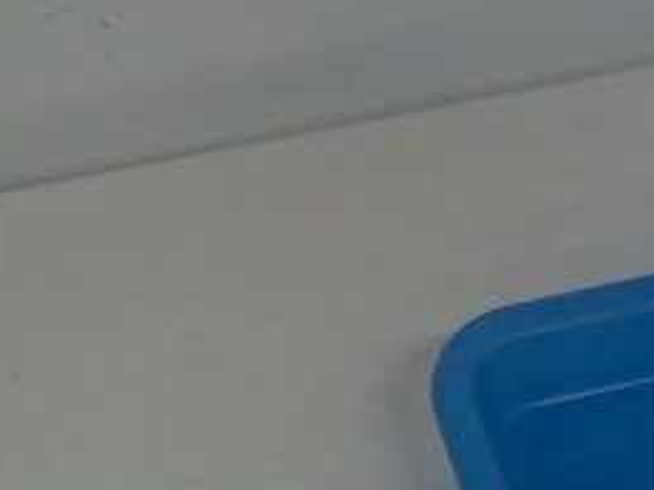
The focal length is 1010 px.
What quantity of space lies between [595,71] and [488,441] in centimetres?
26.2

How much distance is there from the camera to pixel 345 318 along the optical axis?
0.408 meters

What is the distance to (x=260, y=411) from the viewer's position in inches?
15.01

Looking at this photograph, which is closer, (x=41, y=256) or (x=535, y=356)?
(x=535, y=356)

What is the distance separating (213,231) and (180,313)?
0.157ft

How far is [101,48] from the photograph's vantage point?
1.565ft

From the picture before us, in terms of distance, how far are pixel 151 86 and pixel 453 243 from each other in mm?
169

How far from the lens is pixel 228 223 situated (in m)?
0.451

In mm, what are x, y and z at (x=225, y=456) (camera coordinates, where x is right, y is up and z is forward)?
(-37, -76, 370)

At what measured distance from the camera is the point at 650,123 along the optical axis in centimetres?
47.1

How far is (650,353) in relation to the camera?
367 millimetres

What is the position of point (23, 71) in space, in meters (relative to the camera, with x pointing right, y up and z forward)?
(-0.147, 0.084, 0.476)

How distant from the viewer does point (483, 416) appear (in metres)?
0.337

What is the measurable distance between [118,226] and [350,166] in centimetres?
11.0

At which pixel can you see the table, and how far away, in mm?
(138, 351), 406 mm

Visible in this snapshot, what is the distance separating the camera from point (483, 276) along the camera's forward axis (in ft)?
1.369

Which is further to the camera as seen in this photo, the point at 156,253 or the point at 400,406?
the point at 156,253
